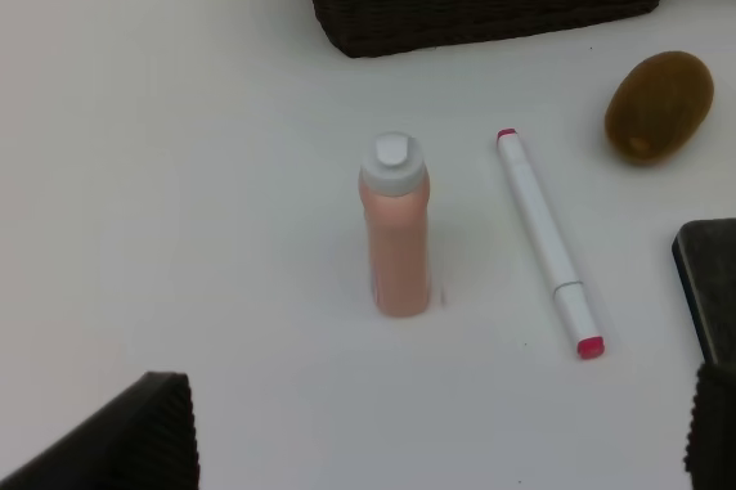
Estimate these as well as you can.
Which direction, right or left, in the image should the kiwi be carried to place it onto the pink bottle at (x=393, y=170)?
Left.

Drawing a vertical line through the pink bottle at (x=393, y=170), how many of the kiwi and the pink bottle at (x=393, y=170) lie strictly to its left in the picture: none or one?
None.

